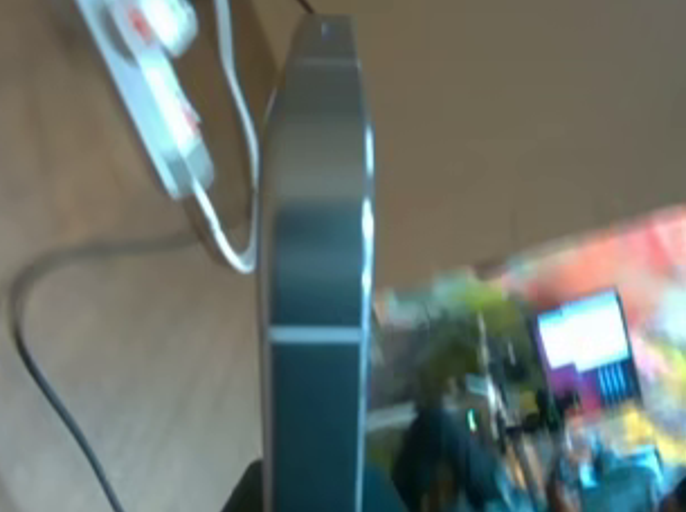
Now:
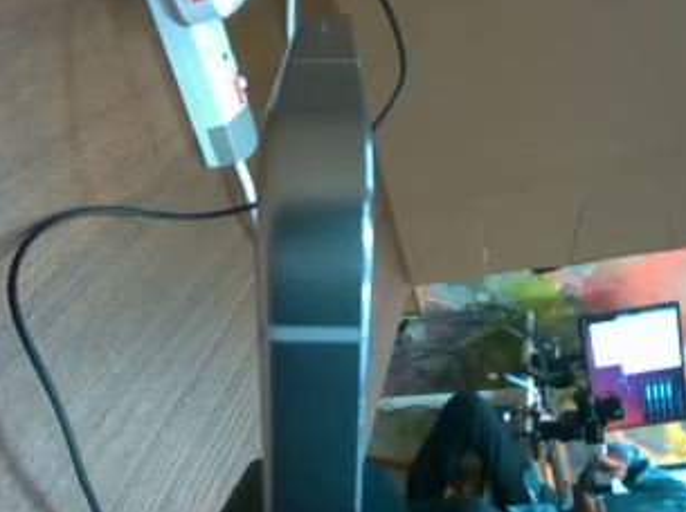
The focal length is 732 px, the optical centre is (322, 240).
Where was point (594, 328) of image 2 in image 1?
[543, 324]
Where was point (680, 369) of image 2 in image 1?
[629, 358]
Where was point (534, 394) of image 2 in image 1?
[495, 401]
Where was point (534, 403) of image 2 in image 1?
[497, 410]
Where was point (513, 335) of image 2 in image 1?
[467, 346]
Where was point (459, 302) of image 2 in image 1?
[412, 320]
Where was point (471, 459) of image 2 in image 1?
[443, 468]
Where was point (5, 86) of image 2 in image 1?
out of view
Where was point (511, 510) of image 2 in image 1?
out of view
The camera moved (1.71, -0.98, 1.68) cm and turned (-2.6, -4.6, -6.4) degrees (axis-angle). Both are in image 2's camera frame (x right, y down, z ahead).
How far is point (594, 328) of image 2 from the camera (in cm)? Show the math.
Match in image 1: (543, 324)
Lens distortion: small
With the camera's turn undone = (543, 324) rotated by (2.6, 4.6, 6.4) degrees = (598, 320)
Disparity in y = 320 - 328 = -8 px, too small to triangulate
Estimated depth ≈ 243.6 cm
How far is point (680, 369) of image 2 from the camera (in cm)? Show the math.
Match in image 1: (629, 358)
Lens distortion: small
With the camera's turn undone = (629, 358) rotated by (2.6, 4.6, 6.4) degrees = (684, 366)
Disparity in x = 684 - 680 = 4 px, too small to triangulate
Estimated depth ≈ 242.9 cm
